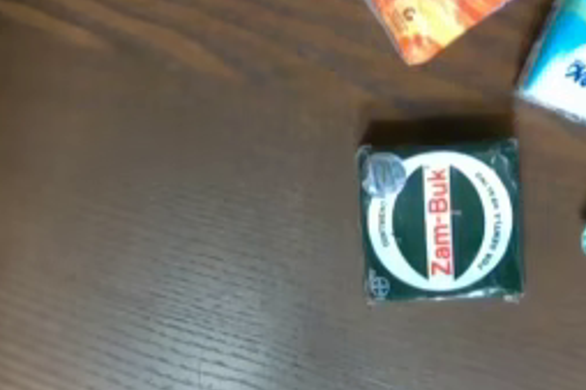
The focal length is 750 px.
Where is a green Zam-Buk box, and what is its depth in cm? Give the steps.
Pixel: (441, 192)
Edge pixels: (362, 225), (519, 219)
Size in the image = √((519 - 362)² + (225 - 219)²) = 157 px
Physical size ≈ 6.0 cm
Depth = focal length × physical size / size in the image = 750 × 6.0 / 157 = 28.7 cm
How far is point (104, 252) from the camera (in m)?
0.347
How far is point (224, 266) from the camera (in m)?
0.338
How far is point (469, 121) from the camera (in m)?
0.311
